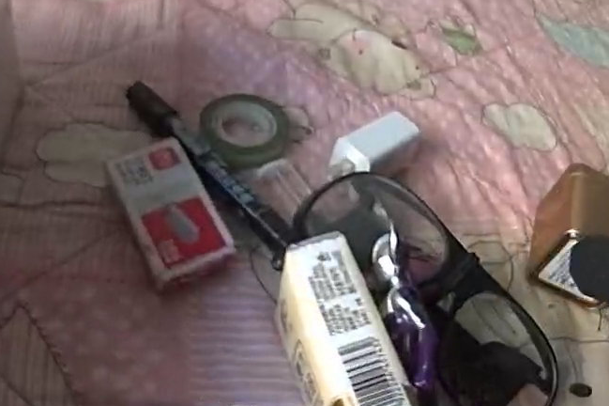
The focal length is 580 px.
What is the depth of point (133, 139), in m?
0.274
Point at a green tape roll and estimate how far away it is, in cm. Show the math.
Pixel: (247, 128)
Edge pixels: (200, 132), (290, 132)
Apparent size = 290 - 200 = 90 px
Actual size ≈ 4.7 cm
Distance = focal length · actual size / apparent size = 580 · 4.7 / 90 = 30.3 cm
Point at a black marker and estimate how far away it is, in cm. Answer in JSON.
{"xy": [153, 111], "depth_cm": 27.5}
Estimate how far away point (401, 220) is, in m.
0.255
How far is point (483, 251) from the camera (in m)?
0.291
